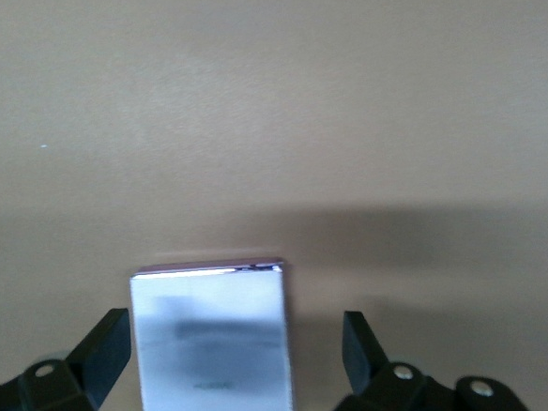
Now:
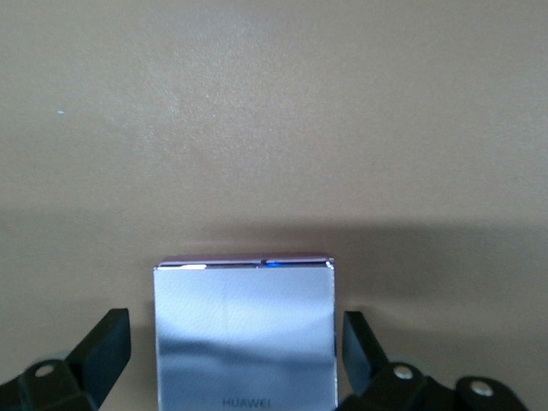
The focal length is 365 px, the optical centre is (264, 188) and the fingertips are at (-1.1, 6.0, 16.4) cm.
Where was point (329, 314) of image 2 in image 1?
[279, 310]
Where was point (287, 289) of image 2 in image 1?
[242, 290]
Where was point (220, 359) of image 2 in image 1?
[190, 351]
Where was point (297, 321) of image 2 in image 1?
[253, 316]
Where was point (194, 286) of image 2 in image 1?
[165, 291]
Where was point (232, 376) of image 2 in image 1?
[200, 365]
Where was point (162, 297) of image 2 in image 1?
[139, 302]
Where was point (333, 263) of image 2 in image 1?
[284, 264]
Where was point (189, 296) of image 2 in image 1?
[161, 299]
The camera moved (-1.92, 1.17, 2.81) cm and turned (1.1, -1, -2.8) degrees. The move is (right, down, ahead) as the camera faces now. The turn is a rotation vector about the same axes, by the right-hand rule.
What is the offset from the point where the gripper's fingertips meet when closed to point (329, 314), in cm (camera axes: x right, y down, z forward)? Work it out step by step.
Same point in image 1: (279, 310)
Lens distortion: small
Without the rotation = (279, 310) rotated by (-1.1, 1, 2.8) degrees = (279, 319)
Parallax in x = 279 - 329 = -50 px
Pixels from centre = 279 - 264 = 15 px
Depth = (focal length * move right - pixels from centre * move ahead) / parallax = (365 * (-1.92) - 15 * 2.81) / (-50) = (-700.8 - 42.15) / (-50) = -742.95 / (-50) = 14.9 cm
Right of the camera = (x - centre x) * depth / focal length = (329 - 264) * 14.9 / 365 = 2.7 cm
Down from the camera = (y - centre y) * depth / focal length = (314 - 188) * 14.9 / 365 = 5.1 cm
From the fingertips = (right, down, depth) - fingertips = (2.7, 5.1, 14.9) - (-1.1, 6.0, 16.4) = (3.8, -0.9, -1.5) cm
Between the fingers? maybe
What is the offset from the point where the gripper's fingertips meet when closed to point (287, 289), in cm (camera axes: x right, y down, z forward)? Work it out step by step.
Same point in image 1: (242, 290)
Lens distortion: small
Without the rotation = (242, 290) rotated by (-1.1, 1, 2.8) degrees = (243, 296)
Parallax in x = 243 - 287 = -44 px
Pixels from centre = 243 - 264 = -21 px
Depth = (focal length * move right - pixels from centre * move ahead) / parallax = (365 * (-1.92) - (-21) * 2.81) / (-44) = (-700.8 - (-59.01)) / (-44) = -641.79 / (-44) = 14.6 cm
Right of the camera = (x - centre x) * depth / focal length = (287 - 264) * 14.6 / 365 = 0.9 cm
Down from the camera = (y - centre y) * depth / focal length = (289 - 188) * 14.6 / 365 = 4.0 cm
From the fingertips = (right, down, depth) - fingertips = (0.9, 4.0, 14.6) - (-1.1, 6.0, 16.4) = (2.0, -2.0, -1.8) cm
Between the fingers? no
